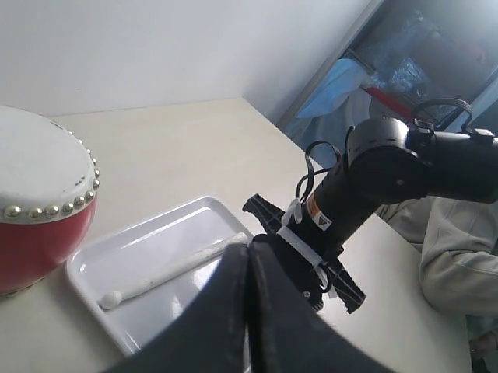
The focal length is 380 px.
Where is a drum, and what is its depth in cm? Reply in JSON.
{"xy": [49, 174], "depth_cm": 28.0}
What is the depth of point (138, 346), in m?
0.334
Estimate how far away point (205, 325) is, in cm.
7.3
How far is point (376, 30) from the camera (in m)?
1.220
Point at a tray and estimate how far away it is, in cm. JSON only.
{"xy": [113, 262], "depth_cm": 38.5}
